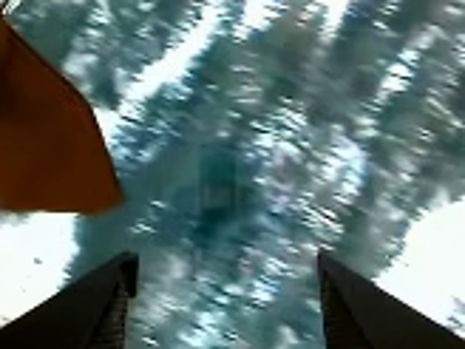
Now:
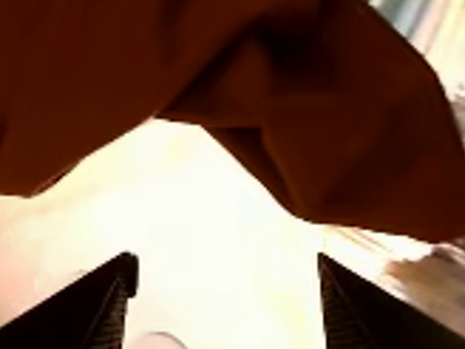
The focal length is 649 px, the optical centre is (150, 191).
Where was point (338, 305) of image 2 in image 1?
on the gripper
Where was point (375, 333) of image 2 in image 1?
on the gripper
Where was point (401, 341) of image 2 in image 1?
on the gripper
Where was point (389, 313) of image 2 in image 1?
on the gripper
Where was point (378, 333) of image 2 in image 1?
on the gripper
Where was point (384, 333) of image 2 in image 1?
on the gripper
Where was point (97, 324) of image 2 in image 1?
on the gripper
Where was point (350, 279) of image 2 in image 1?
on the gripper
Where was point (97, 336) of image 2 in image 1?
on the gripper
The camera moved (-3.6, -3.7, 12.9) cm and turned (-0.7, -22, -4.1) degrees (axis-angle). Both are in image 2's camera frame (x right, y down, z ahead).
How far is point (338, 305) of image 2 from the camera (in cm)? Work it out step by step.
Match in image 1: it moves with the camera, so can't triangulate
Depth by eye ≈ 14.2 cm
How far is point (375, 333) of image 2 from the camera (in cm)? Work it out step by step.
Match in image 1: it moves with the camera, so can't triangulate
Depth by eye ≈ 12.2 cm
